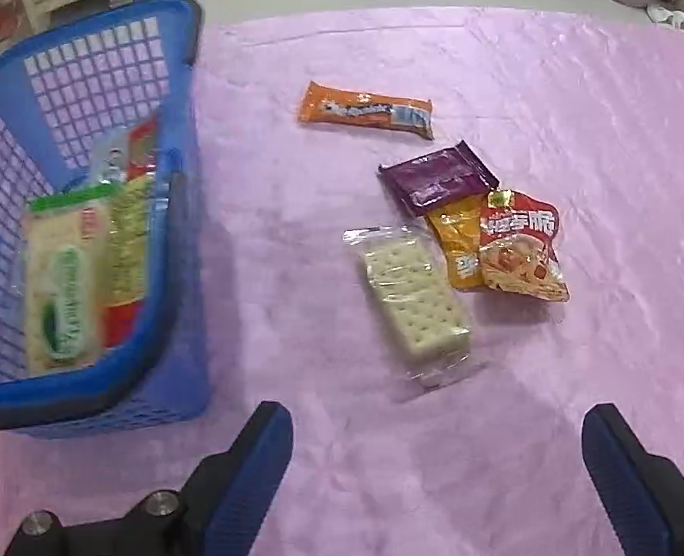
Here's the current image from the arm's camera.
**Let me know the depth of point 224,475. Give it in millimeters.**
84mm from the camera.

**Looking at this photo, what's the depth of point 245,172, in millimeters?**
I'd say 349mm.

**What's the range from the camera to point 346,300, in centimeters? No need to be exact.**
Maybe 29cm.

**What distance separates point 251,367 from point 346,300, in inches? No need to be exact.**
About 3in apart.

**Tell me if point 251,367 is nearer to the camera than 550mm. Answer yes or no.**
Yes.

